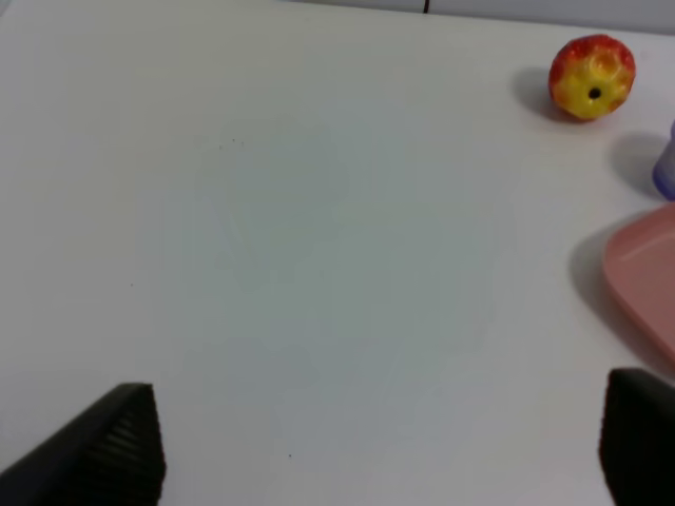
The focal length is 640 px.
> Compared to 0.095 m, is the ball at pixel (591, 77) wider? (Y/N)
N.
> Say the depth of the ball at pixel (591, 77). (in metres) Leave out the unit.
0.489
